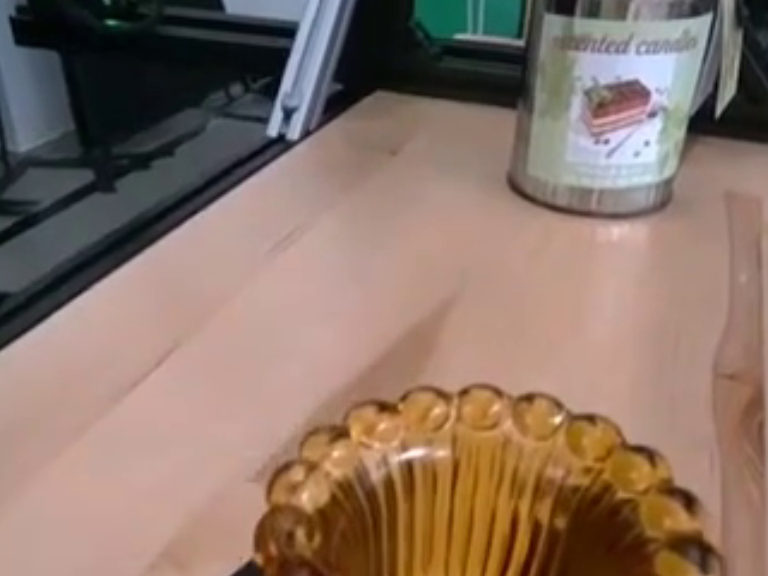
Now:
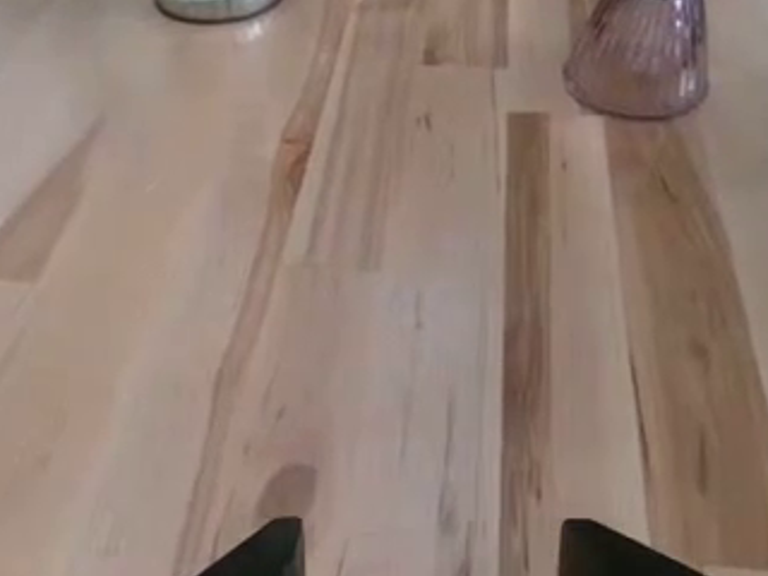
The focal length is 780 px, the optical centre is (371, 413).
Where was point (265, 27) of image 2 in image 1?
[652, 230]
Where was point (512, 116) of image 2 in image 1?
out of view
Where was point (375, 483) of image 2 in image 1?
out of view
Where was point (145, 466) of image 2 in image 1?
out of view
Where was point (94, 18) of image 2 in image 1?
[435, 187]
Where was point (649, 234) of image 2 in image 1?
out of view
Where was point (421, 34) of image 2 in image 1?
out of view
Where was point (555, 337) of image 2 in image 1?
out of view
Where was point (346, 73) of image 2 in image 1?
out of view
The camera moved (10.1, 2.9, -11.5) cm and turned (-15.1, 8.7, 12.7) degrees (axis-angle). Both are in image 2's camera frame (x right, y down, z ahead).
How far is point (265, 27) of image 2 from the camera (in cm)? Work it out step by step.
Match in image 1: (652, 230)
Lens distortion: small
Corrected for the turn = (652, 230) rotated by (15.1, -8.7, -12.7) degrees = (475, -44)
Shift in x = 475 − 265 = 210 px
Pixels from centre = 475 − 371 = 104 px
Depth = (focal length × move right − pixels from centre × move ahead) / shift = (780 × 10.1 − 104 × (-11.5)) / 210 = (7878 − (-1196)) / 210 = 9074 / 210 = 43.2 cm
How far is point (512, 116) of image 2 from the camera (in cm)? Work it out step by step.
Match in image 1: out of view, so can't triangulate
Depth ≈ 36.8 cm
